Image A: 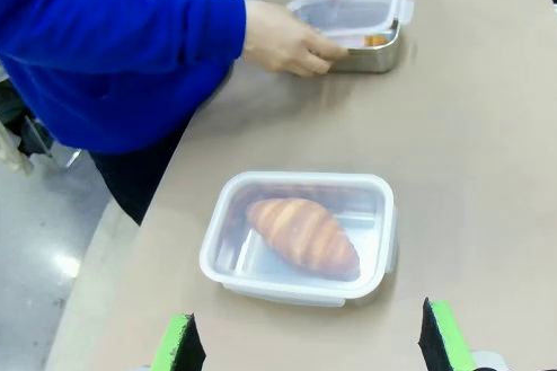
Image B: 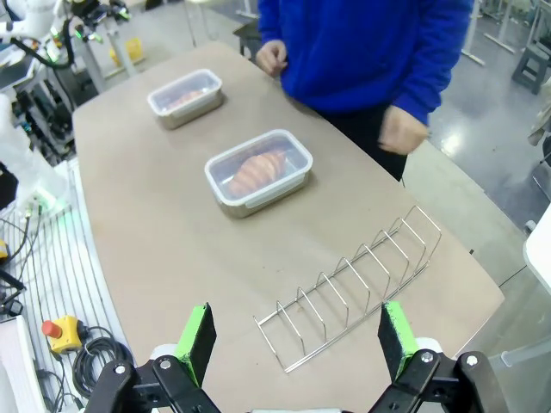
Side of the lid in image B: left.
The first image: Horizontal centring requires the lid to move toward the left.
